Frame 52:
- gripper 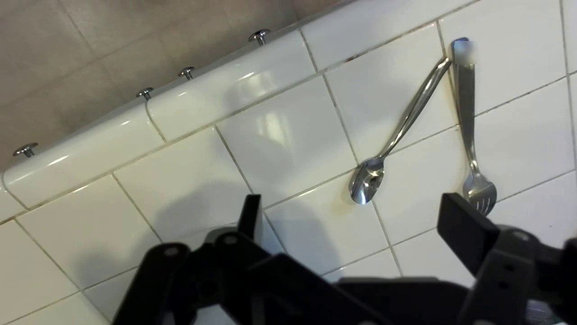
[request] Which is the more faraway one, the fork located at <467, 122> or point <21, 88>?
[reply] point <21, 88>
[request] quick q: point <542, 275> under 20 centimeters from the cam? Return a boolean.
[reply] True
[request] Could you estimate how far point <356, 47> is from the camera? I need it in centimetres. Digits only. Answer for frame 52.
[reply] 30.1
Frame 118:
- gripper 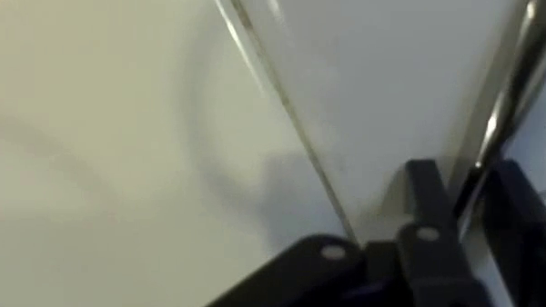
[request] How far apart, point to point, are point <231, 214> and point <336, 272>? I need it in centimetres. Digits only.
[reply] 7.4
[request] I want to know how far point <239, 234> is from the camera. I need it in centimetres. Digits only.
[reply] 18.7
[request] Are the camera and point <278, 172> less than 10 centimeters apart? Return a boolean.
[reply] False
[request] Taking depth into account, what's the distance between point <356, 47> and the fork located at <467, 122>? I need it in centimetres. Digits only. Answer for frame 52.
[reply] 14.0
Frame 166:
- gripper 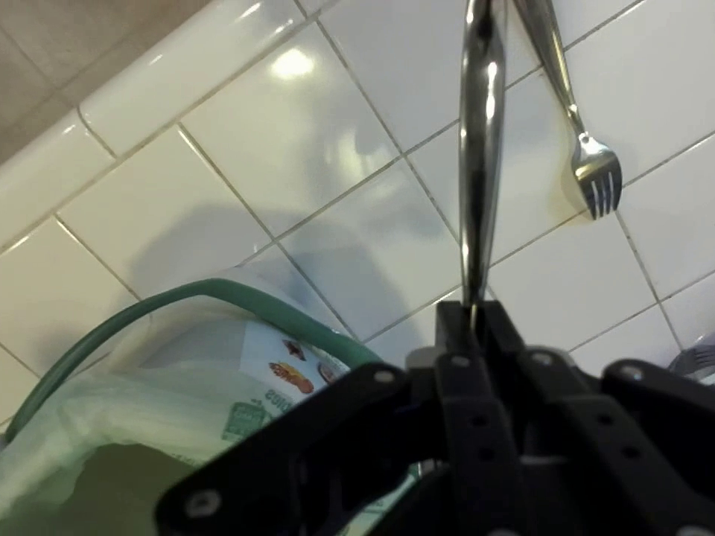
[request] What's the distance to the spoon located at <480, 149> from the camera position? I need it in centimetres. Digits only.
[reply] 15.3
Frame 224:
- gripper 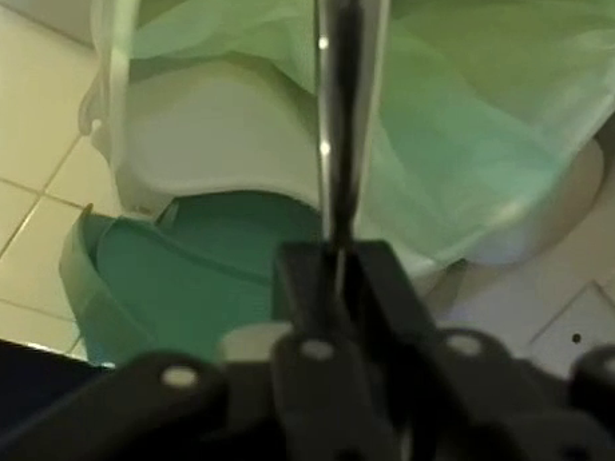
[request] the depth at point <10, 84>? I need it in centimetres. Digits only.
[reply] 59.9
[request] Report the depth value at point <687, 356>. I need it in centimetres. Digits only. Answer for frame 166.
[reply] 47.0
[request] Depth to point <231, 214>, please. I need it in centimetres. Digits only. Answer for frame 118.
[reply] 18.5
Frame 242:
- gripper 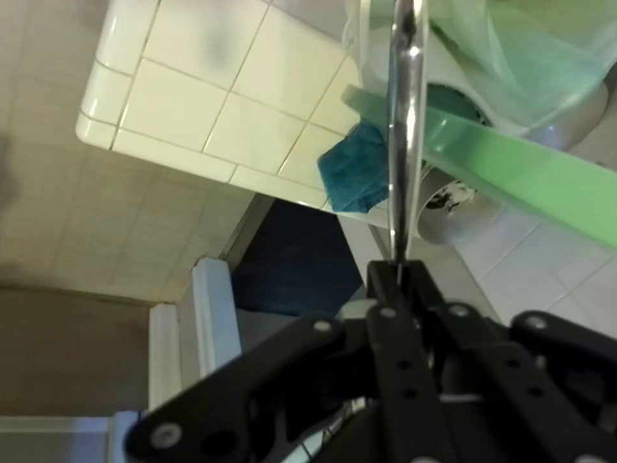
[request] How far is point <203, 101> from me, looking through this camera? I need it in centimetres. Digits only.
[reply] 58.6
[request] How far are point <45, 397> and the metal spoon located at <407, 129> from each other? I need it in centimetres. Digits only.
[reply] 306.0
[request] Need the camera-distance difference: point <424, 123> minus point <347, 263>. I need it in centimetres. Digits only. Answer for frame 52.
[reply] -5.9
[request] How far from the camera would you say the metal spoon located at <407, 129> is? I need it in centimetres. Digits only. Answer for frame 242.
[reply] 15.1
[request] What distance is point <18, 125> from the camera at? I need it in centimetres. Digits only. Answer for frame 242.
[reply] 155.9
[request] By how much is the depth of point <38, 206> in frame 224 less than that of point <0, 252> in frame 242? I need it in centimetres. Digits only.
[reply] 124.3
